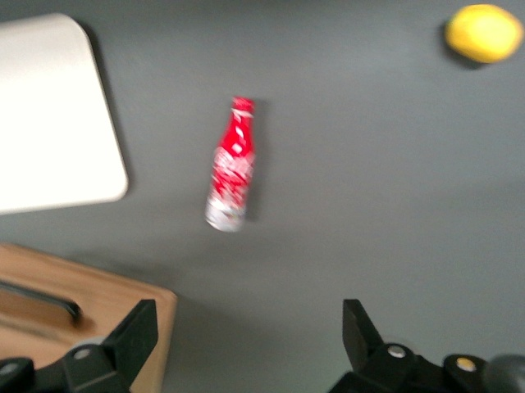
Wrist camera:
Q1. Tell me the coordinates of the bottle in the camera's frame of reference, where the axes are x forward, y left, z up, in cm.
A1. (42.6, 4.3, 5.0)

